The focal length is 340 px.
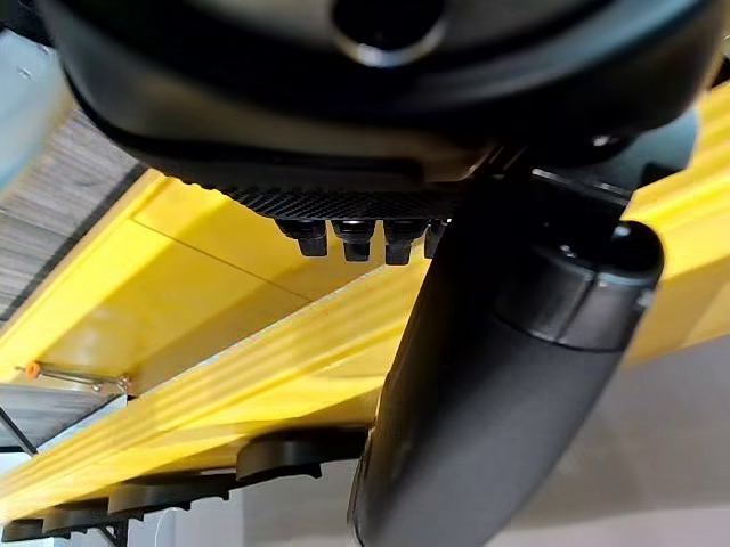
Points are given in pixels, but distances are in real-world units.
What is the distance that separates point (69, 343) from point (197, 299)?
34.4cm

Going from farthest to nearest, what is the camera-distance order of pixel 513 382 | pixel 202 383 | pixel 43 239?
pixel 43 239 > pixel 202 383 > pixel 513 382

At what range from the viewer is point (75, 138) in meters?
0.605

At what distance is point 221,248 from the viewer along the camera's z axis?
642mm

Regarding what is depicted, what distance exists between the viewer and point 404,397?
8.3cm

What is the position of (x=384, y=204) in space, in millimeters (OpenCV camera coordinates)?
(1, -19, 78)

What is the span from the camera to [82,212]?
727mm

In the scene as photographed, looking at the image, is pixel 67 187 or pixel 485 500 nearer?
pixel 485 500

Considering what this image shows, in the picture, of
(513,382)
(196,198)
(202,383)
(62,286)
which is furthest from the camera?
(62,286)

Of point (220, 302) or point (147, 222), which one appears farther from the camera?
point (220, 302)

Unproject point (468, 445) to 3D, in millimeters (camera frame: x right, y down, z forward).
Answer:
(19, 34, 73)

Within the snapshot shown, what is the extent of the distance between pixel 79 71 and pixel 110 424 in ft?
1.517

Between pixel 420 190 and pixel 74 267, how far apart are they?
771 mm

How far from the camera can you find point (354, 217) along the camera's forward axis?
0.276 ft

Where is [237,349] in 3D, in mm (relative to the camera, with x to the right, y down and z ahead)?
(-124, 55, 299)

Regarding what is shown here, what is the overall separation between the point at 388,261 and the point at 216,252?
0.579 metres

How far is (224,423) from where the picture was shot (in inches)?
13.19

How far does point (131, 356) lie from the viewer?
89.8 centimetres

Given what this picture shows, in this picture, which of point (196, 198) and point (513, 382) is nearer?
point (513, 382)

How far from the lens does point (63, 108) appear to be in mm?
203

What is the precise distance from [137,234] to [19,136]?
0.428 m

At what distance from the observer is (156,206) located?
0.534 m

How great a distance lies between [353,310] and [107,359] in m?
0.958
